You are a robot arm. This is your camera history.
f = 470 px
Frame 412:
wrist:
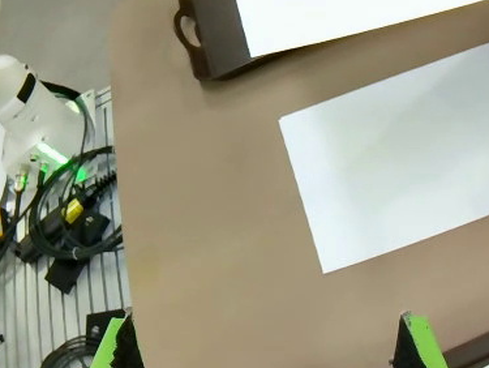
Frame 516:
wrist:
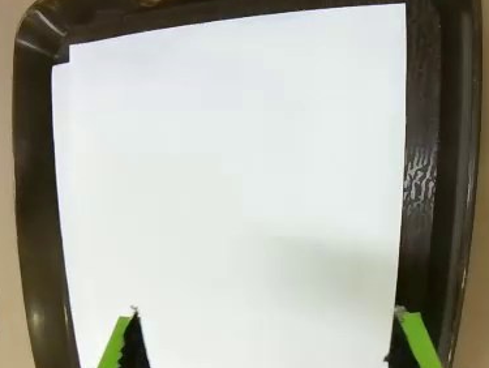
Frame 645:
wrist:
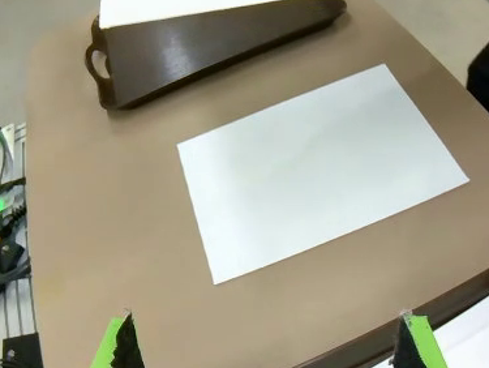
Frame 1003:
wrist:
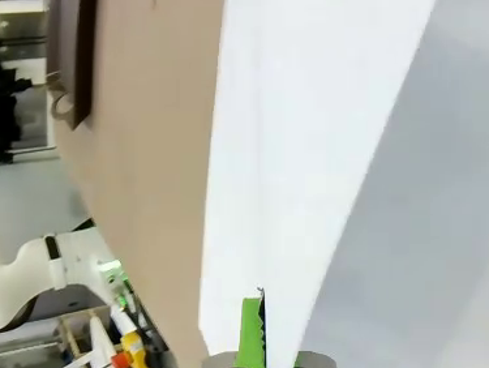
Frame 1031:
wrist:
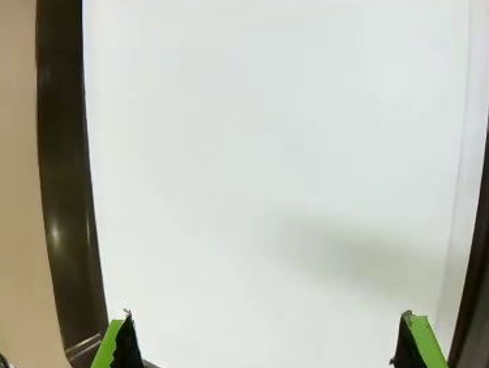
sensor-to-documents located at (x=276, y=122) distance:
21.6 centimetres.
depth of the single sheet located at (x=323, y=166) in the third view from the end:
53.3 centimetres.
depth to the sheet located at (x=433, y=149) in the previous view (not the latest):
18.4 centimetres.
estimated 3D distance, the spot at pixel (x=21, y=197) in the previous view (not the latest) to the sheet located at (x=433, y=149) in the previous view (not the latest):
490.1 centimetres.
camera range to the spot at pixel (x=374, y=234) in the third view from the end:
46.9 centimetres.
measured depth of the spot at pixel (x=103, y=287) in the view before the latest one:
97.5 centimetres.
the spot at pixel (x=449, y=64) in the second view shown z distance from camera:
17.0 centimetres.
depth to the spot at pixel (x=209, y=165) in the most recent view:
24.6 centimetres.
